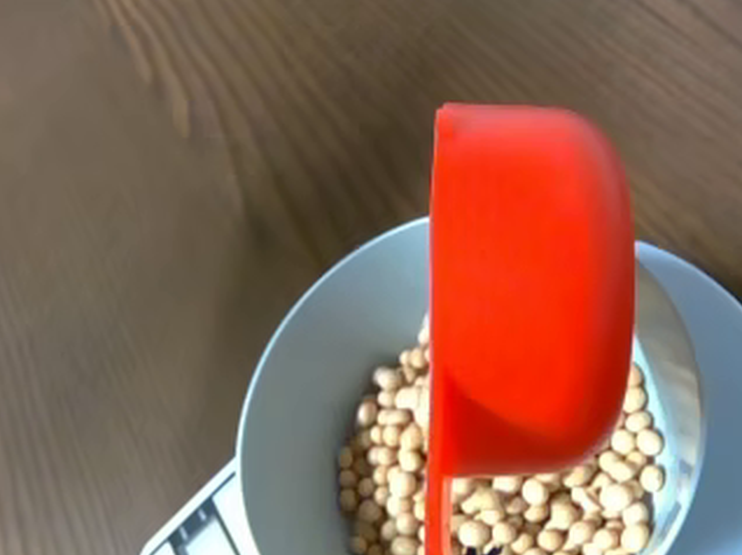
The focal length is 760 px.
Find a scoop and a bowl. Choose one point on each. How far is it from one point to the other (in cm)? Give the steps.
Scoop: pixel (530, 206), depth ≈ 10.0 cm
Bowl: pixel (348, 327), depth ≈ 22.6 cm
Difference across the image ≈ 3.8 cm
Depth difference = 22.6 - 10.0 = 12.6 cm
Straight-line distance = sqrt(difference across the image^2 + depth difference^2) = sqrt(3.8^2 + 12.6^2) = 13.2 cm
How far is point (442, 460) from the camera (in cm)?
10.0
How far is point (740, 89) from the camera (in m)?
0.29
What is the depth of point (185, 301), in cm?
35.5
